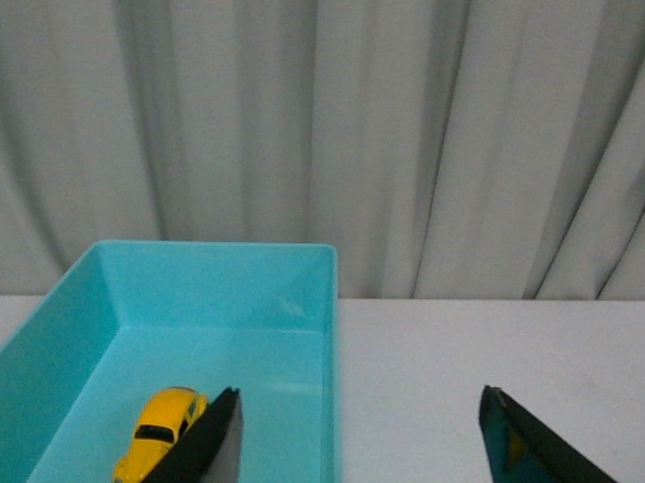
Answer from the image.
> I'm teleoperating. How do I nudge the gripper in its own frame to get to the turquoise rectangular plastic bin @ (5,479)? [cm] Reply in plain English.
Should be 22.0 cm to the left, 22.6 cm down and 16.0 cm forward.
> I'm teleoperating. How do I nudge the gripper in its own frame to get to the toy? [cm] Reply in plain English.
Should be 11.2 cm to the left, 21.0 cm down and 21.3 cm forward.
